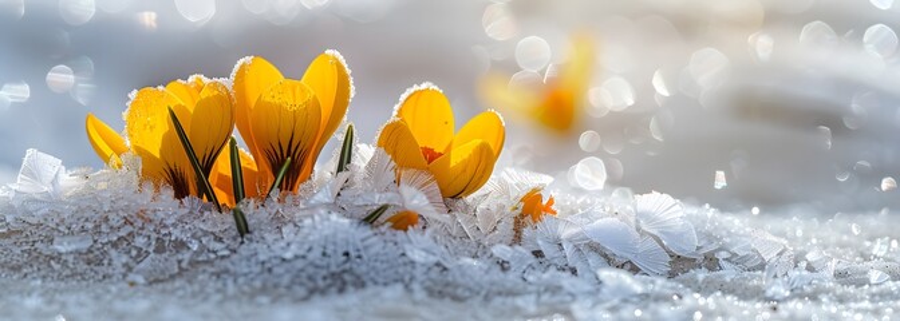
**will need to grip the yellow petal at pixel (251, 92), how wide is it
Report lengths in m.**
0.015 meters

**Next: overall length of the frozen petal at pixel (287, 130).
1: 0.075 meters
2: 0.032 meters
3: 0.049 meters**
2

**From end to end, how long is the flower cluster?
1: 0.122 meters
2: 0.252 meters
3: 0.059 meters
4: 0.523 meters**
1

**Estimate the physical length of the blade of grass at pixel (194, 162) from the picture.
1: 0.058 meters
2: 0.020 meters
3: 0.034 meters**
3

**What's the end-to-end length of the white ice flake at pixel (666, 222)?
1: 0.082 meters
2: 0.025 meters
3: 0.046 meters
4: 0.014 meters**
2

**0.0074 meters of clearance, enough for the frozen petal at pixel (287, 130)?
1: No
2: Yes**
1

